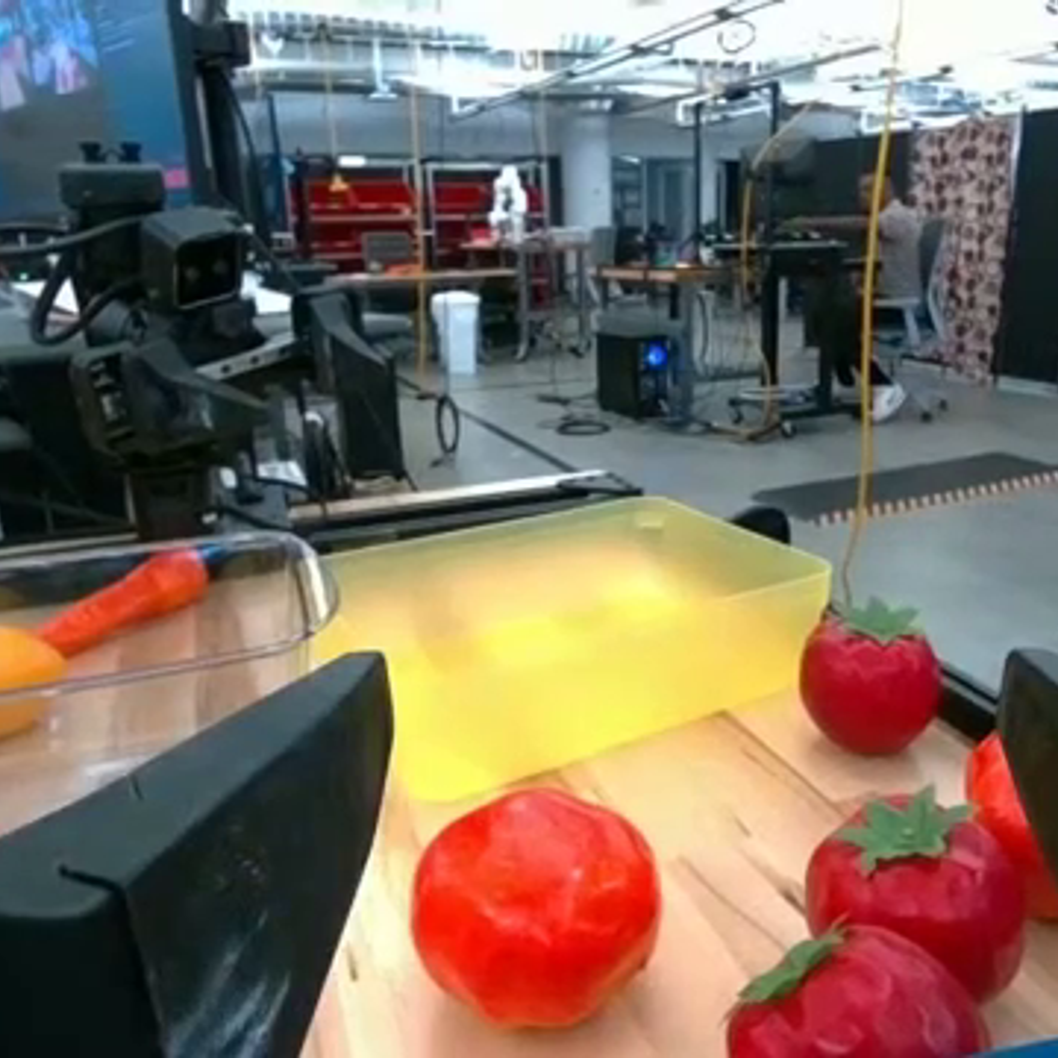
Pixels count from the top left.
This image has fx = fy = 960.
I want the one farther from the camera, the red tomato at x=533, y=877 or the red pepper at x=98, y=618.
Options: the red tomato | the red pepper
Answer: the red pepper
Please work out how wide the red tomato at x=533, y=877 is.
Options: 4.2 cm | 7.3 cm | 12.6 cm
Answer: 7.3 cm
